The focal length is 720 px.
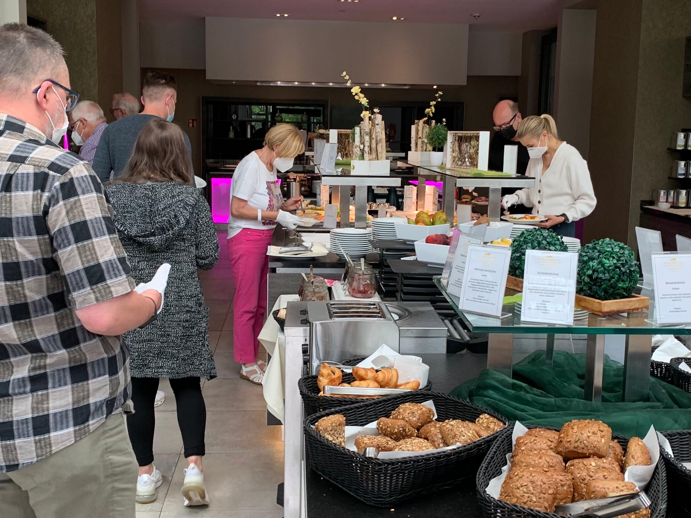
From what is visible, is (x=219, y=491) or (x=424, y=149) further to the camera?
(x=424, y=149)

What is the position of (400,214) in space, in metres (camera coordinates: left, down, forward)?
(-0.39, -0.31, 5.04)

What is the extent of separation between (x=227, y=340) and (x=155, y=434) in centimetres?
188

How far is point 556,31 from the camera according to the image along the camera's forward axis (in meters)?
11.7

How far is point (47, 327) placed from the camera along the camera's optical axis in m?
1.56

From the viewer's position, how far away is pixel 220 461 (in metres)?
3.50

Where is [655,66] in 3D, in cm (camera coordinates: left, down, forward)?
(-337, -210, 780)

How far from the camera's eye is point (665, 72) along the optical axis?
7.80m

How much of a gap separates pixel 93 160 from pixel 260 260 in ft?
3.92

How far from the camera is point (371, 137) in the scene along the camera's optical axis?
443cm

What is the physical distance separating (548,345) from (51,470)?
140 cm

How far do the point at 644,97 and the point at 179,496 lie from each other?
22.3 feet

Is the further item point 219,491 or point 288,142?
point 288,142

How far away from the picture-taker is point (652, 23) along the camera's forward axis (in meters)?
7.71

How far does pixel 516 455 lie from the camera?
1.39 metres

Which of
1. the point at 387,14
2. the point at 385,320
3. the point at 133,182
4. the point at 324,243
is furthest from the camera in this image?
the point at 387,14

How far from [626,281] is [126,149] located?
3195 millimetres

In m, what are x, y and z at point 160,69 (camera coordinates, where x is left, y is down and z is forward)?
(3.25, -3.33, 12.55)

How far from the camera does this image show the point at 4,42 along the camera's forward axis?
159 centimetres

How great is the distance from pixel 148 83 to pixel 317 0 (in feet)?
19.1

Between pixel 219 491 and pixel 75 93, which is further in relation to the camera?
pixel 219 491

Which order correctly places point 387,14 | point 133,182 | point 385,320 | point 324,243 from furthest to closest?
point 387,14 → point 324,243 → point 133,182 → point 385,320

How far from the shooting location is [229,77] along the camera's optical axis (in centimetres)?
1122
